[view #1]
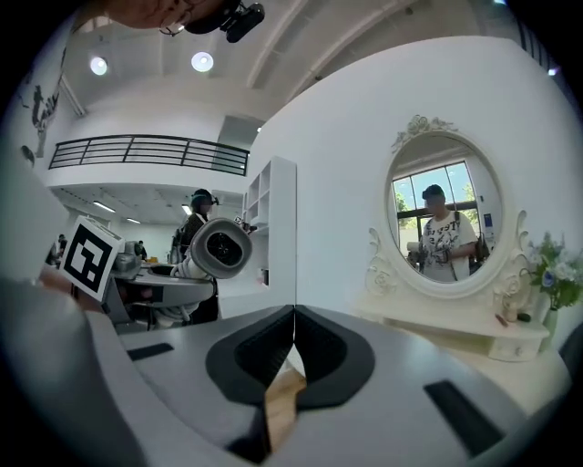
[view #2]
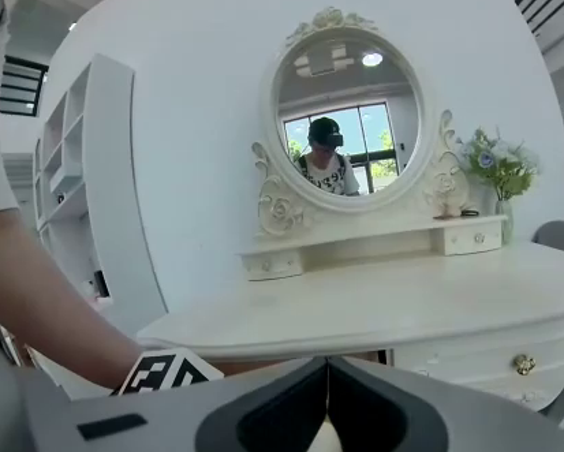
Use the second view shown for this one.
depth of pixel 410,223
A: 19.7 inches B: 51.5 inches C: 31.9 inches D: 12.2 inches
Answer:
A: 19.7 inches
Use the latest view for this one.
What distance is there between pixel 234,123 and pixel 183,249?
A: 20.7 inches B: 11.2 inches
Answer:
A: 20.7 inches
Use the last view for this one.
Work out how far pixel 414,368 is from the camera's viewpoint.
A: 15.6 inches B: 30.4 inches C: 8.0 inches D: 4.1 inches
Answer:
C: 8.0 inches
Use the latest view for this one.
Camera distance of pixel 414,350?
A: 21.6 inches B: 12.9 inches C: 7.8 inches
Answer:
C: 7.8 inches
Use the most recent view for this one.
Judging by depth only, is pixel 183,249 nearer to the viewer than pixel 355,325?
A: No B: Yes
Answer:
A: No
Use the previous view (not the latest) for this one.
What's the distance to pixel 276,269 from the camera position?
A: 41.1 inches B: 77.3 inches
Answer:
A: 41.1 inches
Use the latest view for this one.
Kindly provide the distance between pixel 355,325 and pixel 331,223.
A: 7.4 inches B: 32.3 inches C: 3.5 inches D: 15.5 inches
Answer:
D: 15.5 inches
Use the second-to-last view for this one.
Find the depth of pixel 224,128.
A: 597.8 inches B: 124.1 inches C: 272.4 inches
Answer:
B: 124.1 inches
